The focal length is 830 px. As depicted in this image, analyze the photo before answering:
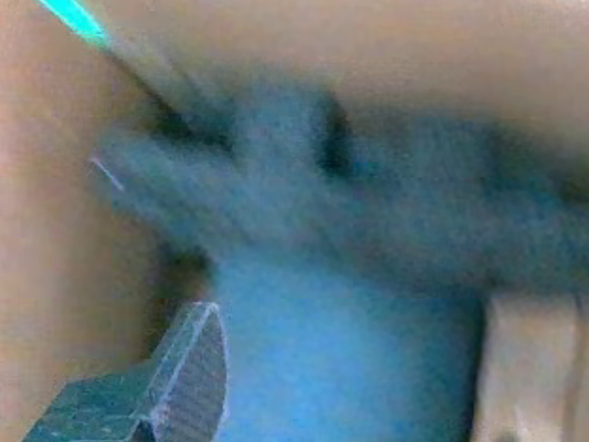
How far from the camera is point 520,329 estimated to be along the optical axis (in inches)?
16.96

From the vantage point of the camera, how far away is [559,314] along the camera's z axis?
1.397ft

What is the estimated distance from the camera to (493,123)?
38.8 centimetres

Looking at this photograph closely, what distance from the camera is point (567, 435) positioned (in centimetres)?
41.7

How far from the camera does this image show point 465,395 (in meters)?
0.437

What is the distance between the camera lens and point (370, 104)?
40.4 cm

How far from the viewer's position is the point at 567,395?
41.9cm
